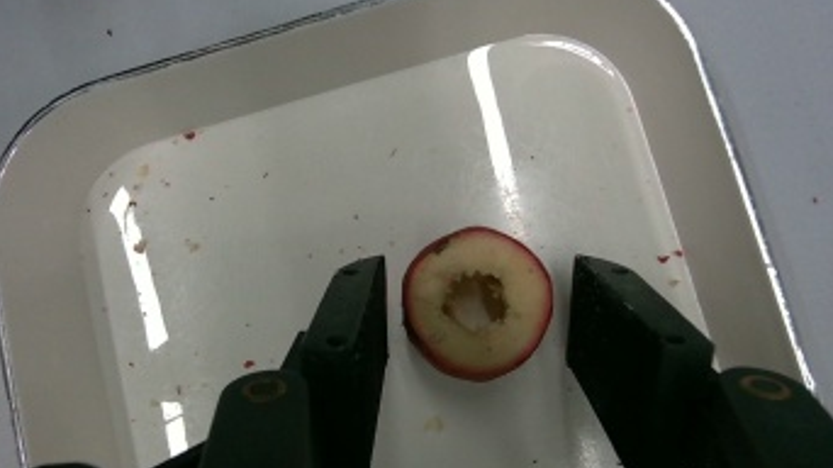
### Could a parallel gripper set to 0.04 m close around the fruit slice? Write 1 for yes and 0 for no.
1

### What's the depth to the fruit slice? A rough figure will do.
Looking through the camera, the fruit slice is about 0.10 m away.

